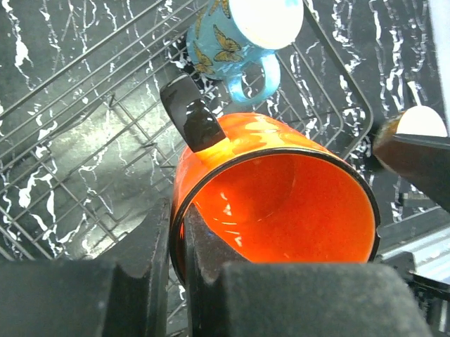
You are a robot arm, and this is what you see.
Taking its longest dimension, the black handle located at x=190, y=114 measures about 30 mm.
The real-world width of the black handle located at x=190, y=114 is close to 14 mm.
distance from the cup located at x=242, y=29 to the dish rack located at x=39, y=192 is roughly 274 mm
